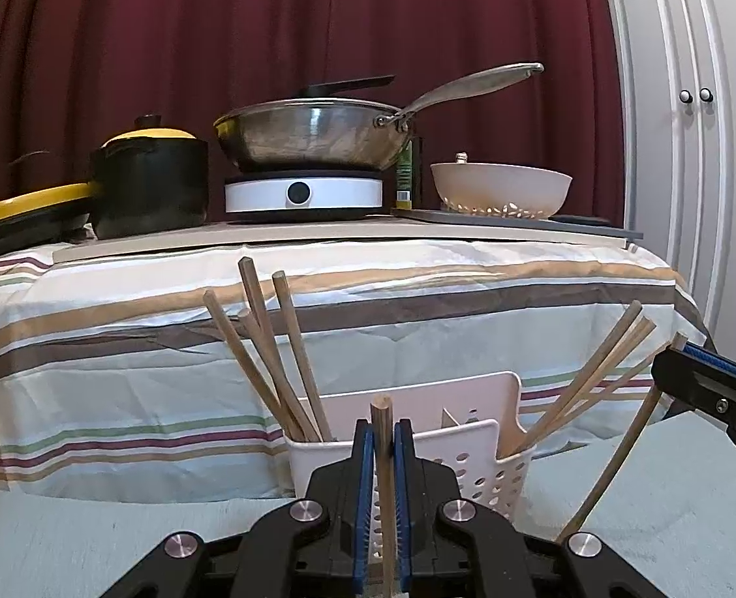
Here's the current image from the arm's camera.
- Can you see whether the perforated white plastic basket at <482, 461> or the spot at <659, 486> is farther from the camera?
- That would be the spot at <659, 486>.
- Need depth of the spot at <644, 435> from the camera. [centimetres] Roughly is fine.
- About 43 centimeters.
- which is nearer, the spot at <669, 510> or the spot at <511, 186>
- The nearer one is the spot at <669, 510>.
- How far is the perforated white plastic basket at <482, 461> away from the spot at <258, 272>? [centimetres] Roughly is fine.
- About 30 centimeters.
- Please determine how far apart the spot at <230, 366> and the spot at <601, 280> are. [centimetres] Roughly is fine.
- I'd say 49 centimeters.
- Would you say the spot at <230, 366> sits under 20 centimeters away from the camera?
- No
- Estimate how far from the lens the spot at <601, 280> is. [centimetres] Roughly is fine.
- That's 48 centimeters.
